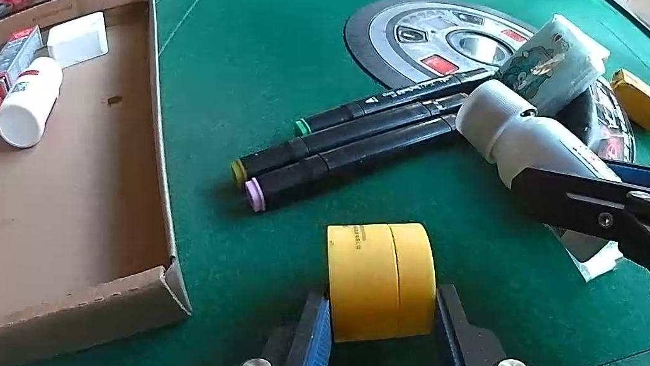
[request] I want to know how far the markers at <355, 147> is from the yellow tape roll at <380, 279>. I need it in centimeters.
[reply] about 8.8cm
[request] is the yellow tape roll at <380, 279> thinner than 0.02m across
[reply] no
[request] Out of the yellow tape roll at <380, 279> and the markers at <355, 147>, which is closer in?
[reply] the yellow tape roll
